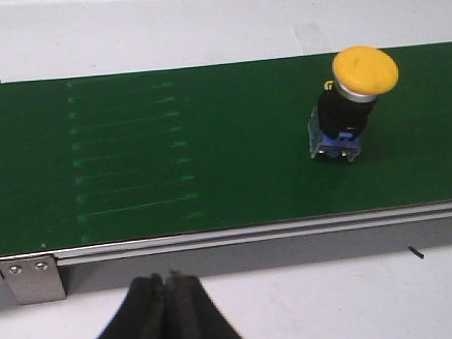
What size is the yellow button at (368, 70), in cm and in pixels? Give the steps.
Physical span ≈ 3.7 cm
Edge pixels: (333, 70), (397, 70)
Span in the image = 397 - 333 = 64 px
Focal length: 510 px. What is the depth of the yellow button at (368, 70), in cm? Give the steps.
Distance from the camera = focal length · physical span / span in the image = 510 · 3.7 / 64 = 29.5 cm
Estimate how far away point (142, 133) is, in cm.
36.8
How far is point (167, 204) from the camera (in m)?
0.34
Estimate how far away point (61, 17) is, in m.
0.55
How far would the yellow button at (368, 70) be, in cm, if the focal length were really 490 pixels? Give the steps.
Distance from the camera = focal length · physical span / span in the image = 490 · 3.7 / 64 = 28.3 cm
